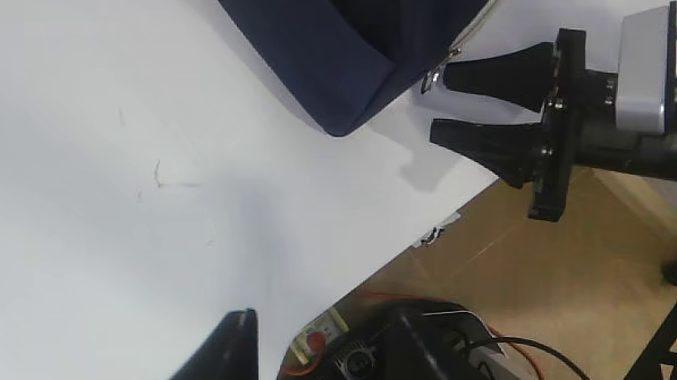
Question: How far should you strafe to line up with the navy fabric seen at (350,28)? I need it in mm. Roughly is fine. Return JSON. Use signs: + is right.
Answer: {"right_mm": 17}

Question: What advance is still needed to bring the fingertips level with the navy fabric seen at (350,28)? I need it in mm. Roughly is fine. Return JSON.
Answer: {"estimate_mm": 242}

